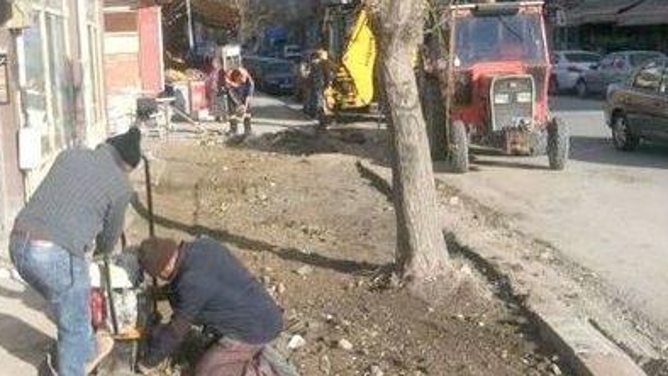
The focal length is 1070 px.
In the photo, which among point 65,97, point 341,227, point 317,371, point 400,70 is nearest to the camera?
point 317,371

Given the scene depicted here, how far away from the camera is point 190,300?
5.54m

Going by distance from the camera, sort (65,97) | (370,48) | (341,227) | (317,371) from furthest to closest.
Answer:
(370,48) > (65,97) > (341,227) > (317,371)

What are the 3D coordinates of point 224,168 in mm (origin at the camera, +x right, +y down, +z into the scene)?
(-1640, -292, 15985)

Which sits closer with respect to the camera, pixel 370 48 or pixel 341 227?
pixel 341 227

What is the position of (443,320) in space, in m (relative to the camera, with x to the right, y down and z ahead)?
(0.68, 0.83, 6.79)

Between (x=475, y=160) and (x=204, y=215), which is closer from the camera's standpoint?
(x=204, y=215)

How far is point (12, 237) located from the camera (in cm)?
532

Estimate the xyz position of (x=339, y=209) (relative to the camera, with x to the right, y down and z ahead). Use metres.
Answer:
(0.06, 0.23, 11.47)

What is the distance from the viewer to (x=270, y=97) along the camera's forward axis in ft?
132

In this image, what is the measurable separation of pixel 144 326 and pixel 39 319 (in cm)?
139

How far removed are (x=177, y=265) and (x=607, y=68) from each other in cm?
2808

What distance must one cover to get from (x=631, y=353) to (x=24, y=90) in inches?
272

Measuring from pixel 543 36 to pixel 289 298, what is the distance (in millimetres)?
9882

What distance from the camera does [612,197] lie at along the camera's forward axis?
1252 centimetres

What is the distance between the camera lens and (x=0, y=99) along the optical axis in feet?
31.8

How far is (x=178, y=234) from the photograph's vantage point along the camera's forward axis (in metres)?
10.2

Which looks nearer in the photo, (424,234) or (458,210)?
(424,234)

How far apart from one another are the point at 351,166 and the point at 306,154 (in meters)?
2.41

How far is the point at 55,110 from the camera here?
44.0 feet

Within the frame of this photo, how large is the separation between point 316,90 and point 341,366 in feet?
66.9

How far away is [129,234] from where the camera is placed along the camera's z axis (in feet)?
32.8

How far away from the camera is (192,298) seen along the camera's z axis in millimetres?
5537
